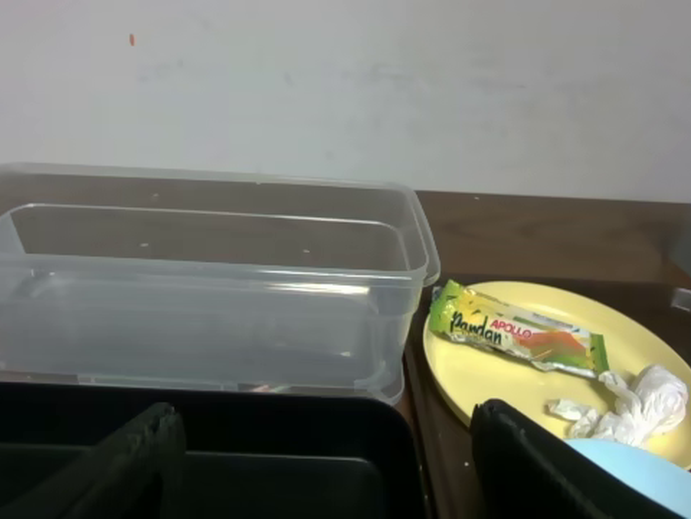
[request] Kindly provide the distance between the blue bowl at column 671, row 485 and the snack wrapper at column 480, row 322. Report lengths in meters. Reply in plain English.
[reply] From the blue bowl at column 671, row 485 to the snack wrapper at column 480, row 322 it is 0.156 m.
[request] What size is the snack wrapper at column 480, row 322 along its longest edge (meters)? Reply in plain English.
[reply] The longest side of the snack wrapper at column 480, row 322 is approximately 0.134 m.
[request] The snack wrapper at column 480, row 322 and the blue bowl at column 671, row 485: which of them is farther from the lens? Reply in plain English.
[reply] Between the blue bowl at column 671, row 485 and the snack wrapper at column 480, row 322, the one that lies farther from the camera is the snack wrapper.
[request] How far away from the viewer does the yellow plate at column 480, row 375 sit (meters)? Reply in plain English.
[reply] From the lens, the yellow plate at column 480, row 375 is about 0.333 m away.
